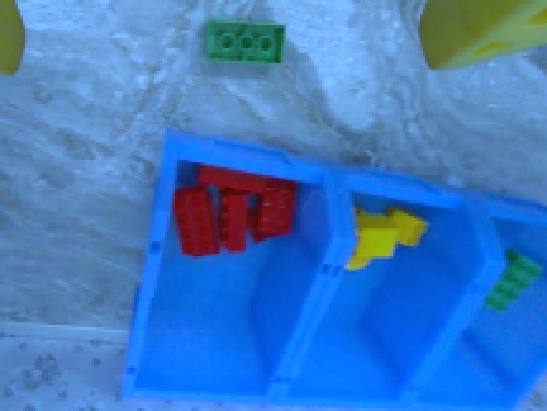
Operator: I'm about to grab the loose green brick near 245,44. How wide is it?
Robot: 1.2 inches
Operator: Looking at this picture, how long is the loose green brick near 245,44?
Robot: 2.6 inches
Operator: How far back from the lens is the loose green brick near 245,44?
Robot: 13.2 inches
